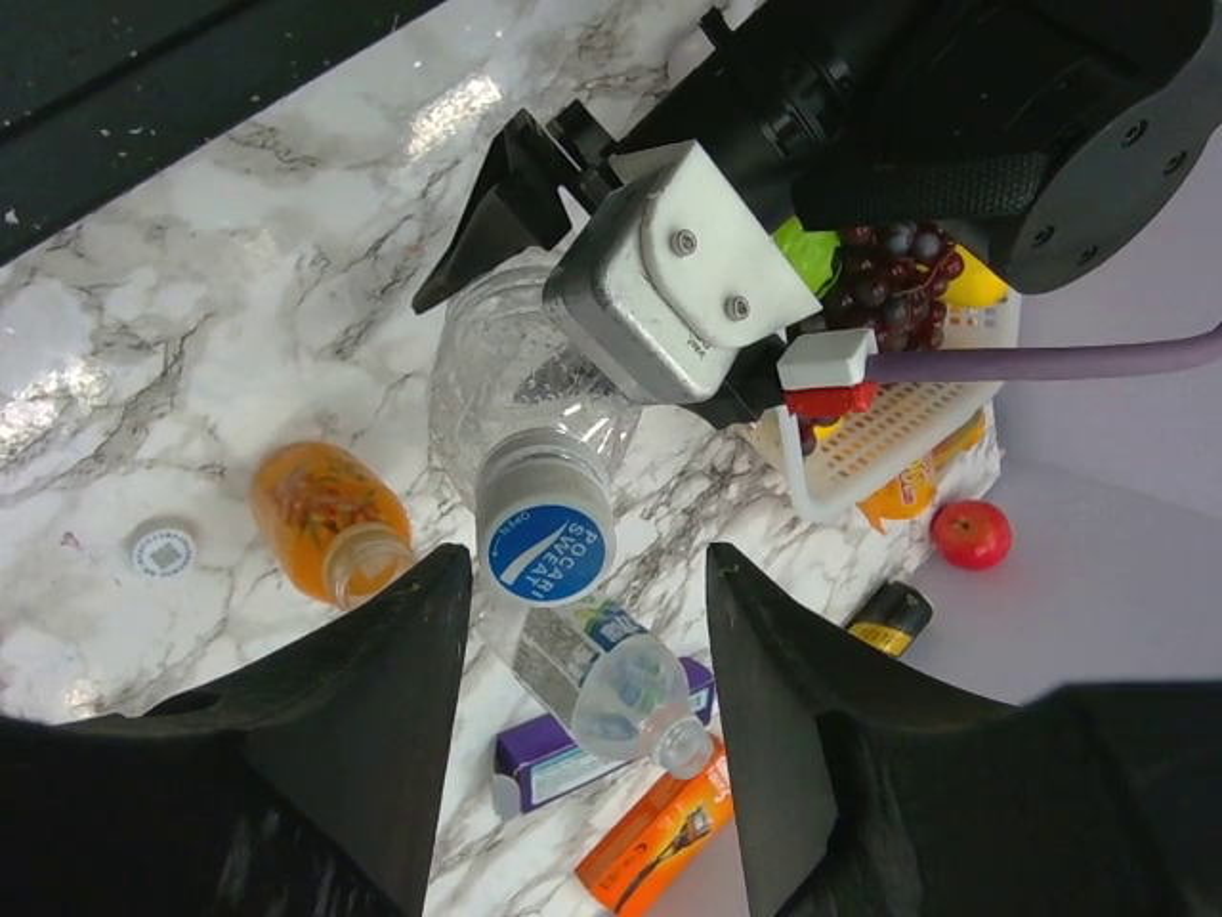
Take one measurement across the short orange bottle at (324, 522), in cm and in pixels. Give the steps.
Real size ≈ 5.9 cm
Edge pixels: (274, 553), (386, 486)
Size in pixels = √((386 - 274)² + (553 - 486)²) = 131 px
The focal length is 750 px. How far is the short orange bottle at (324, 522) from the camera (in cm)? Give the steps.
Depth = focal length · real size / size in pixels = 750 · 5.9 / 131 = 33.8 cm
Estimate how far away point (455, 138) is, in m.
0.401
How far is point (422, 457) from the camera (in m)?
0.450
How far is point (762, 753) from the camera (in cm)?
9.1
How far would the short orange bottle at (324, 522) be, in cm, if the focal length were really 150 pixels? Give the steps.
Depth = focal length · real size / size in pixels = 150 · 5.9 / 131 = 6.8 cm
